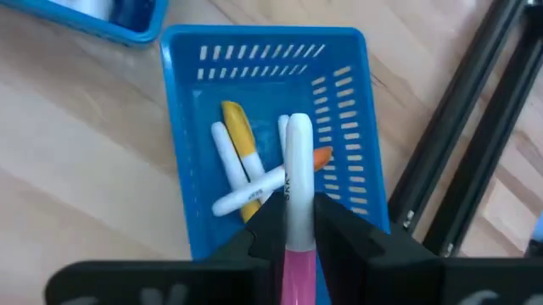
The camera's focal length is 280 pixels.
If I wanted my jaws lined up with the blue tray at (287, 70), how far would I slide sideways, in mm? Return JSON. Use signs: + is right.
Answer:
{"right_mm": -1}
find the forward offset of the blue tray at (287, 70) from the fingertips along the gripper's pointing direction
Give it in mm. Return JSON.
Answer:
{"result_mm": 101}
in the cam frame, jaws up or down toward the blue tray at (287, 70)
Return JSON.
Answer:
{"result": "up"}
